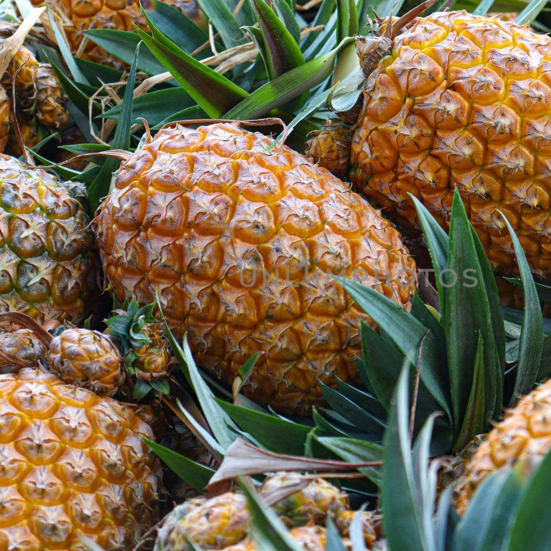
Query: how long the pineapple leaf at [467, 324] is?
A: 102 mm B: 59 mm
Result: A
Query: how wide the pineapple leaf at [467, 324] is?
A: 39 mm B: 152 mm C: 77 mm D: 20 mm
Result: D
Query: With the gripper opened to 80 mm, will the small unripe pineapple at [87, 360] fit between the fingers?
A: No B: Yes
Result: B
